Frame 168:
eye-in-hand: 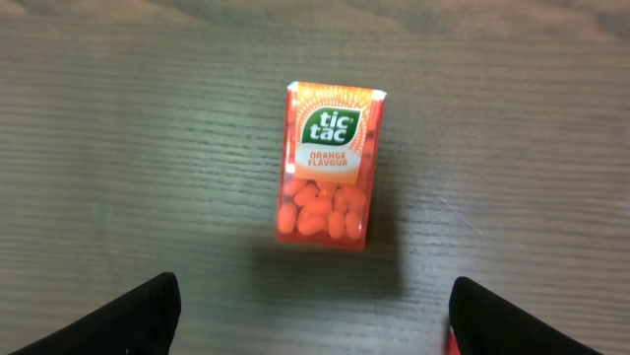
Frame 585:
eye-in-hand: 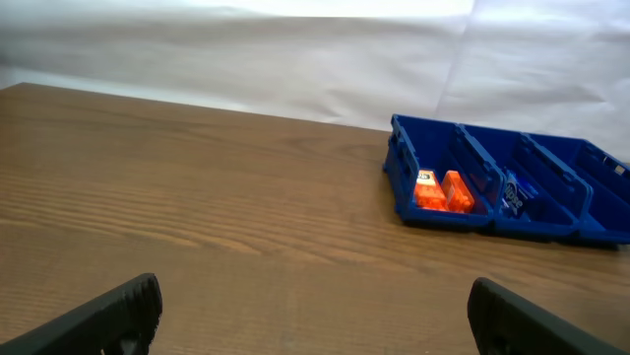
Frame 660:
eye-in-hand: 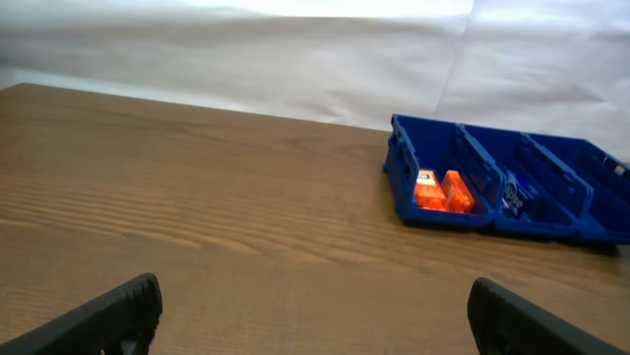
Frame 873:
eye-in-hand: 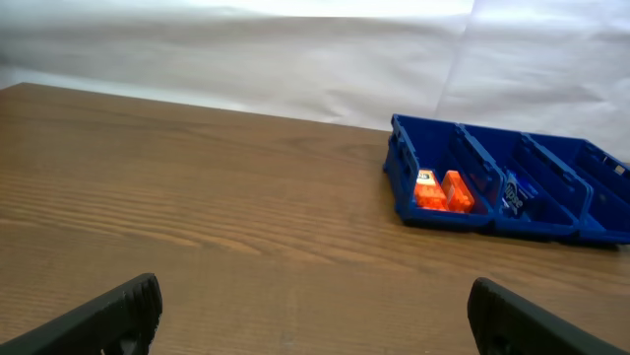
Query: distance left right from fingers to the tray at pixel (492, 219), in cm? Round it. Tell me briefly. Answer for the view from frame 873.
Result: It comes to 19 centimeters to the right.
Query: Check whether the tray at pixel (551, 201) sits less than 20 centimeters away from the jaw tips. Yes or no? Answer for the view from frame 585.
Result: no
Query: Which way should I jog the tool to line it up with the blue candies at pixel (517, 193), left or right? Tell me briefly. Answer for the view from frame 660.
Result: I'd say right.
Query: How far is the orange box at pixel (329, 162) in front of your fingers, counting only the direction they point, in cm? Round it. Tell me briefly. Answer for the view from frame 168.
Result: 4 centimeters more.
